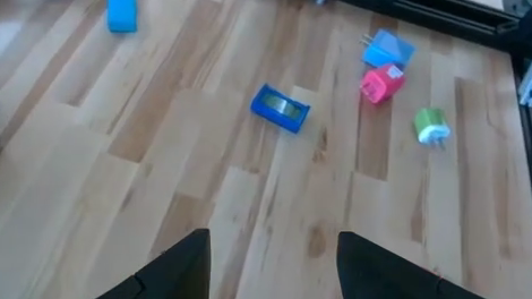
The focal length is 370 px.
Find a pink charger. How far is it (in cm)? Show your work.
Location: (382, 82)
Opposite edges: (370, 71), (393, 93)
Span in the image = sqrt((393 - 370)^2 + (93 - 71)^2) = 32 px
Actual span ≈ 4.1 cm
Depth = focal length * actual span / span in the image = 370 * 4.1 / 32 = 47.4 cm
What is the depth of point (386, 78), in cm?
45.3
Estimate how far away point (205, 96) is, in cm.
44.2
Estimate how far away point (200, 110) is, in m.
0.431
